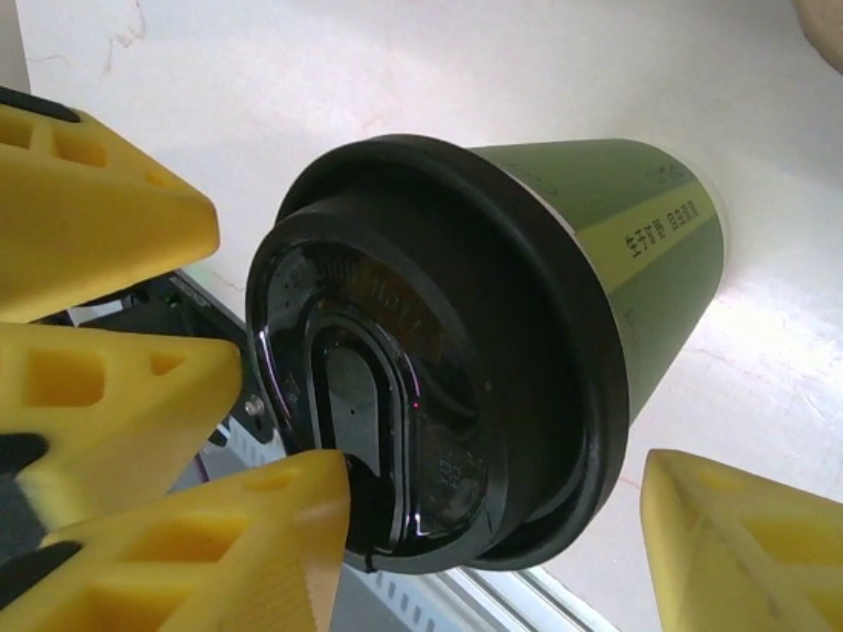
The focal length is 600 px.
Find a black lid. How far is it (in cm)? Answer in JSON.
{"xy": [434, 329], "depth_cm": 9.2}
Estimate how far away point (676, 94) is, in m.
0.180
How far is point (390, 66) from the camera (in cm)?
24.7
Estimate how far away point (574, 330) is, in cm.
9.0
